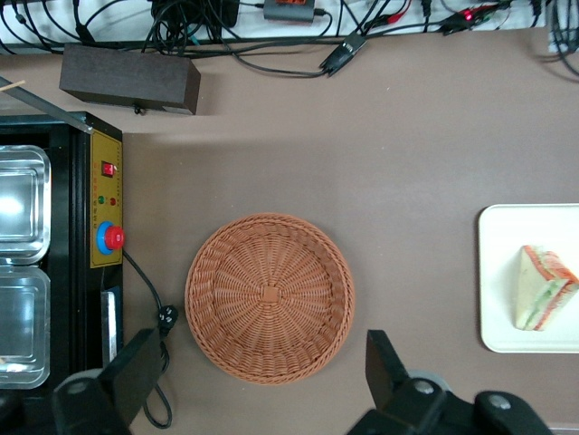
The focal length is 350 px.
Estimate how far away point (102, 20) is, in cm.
69.0
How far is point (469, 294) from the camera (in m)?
0.64
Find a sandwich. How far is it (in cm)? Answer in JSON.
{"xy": [543, 288], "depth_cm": 54.6}
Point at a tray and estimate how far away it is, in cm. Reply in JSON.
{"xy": [502, 272], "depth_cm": 63.3}
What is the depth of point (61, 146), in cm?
53.5
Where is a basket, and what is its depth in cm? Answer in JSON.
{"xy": [270, 297], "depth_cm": 64.1}
